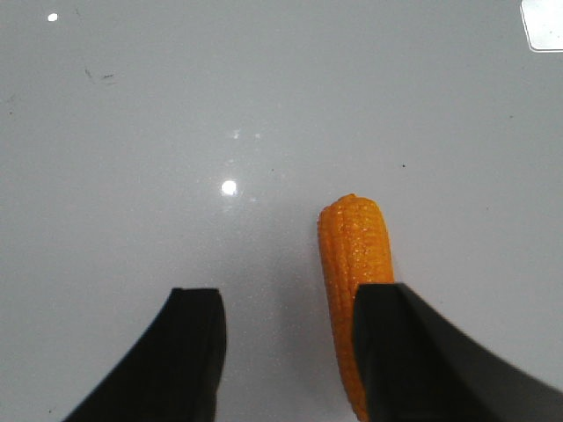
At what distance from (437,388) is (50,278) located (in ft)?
0.999

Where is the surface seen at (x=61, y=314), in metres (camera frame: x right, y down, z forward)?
(-0.150, 0.078, 0.301)

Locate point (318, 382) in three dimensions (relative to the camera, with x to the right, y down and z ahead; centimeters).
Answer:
(2.4, 11.1, 26.6)

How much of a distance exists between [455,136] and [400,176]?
0.056m

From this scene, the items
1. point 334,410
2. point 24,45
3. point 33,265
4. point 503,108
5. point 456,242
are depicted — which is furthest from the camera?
point 24,45

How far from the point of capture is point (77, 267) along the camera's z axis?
0.316 m

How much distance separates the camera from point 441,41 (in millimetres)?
385

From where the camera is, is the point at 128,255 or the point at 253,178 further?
the point at 253,178

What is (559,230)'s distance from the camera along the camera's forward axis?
295 millimetres

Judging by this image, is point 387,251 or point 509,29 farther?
point 509,29

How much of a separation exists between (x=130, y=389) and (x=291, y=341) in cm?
21.2

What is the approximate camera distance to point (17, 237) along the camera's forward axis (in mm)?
333

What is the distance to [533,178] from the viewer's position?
31.4 cm

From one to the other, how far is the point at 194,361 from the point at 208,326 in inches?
0.45

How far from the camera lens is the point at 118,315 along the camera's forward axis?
0.974ft

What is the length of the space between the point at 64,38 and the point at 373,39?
0.304 metres

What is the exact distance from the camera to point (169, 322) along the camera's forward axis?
97mm

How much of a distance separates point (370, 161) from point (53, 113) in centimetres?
28.2

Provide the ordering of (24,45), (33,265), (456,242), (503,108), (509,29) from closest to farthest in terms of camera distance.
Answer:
(456,242) → (33,265) → (503,108) → (509,29) → (24,45)

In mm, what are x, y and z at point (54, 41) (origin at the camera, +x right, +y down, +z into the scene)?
(-224, -159, 436)

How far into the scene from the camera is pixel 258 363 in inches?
10.81

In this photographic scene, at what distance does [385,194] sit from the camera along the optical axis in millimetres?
320
